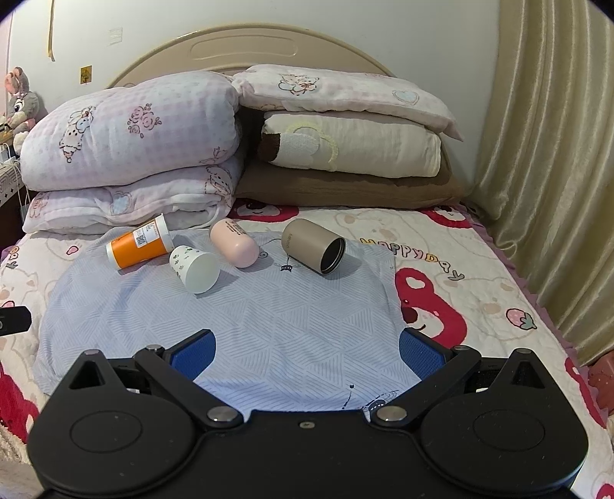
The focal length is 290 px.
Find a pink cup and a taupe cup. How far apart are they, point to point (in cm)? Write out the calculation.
Pink cup: at (235, 248), depth: about 49.2 cm
Taupe cup: at (313, 246), depth: about 49.0 cm
Gap across the image: about 13.7 cm
Depth gap = 49.2 - 49.0 = 0.2 cm
Distance = sqrt(gap across the image^2 + depth gap^2) = sqrt(13.7^2 + 0.2^2) = 13.7 cm
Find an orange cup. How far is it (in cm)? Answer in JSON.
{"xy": [140, 246], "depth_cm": 47.5}
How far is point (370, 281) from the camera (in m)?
0.512
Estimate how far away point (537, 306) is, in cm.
50.2
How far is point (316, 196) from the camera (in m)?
0.728
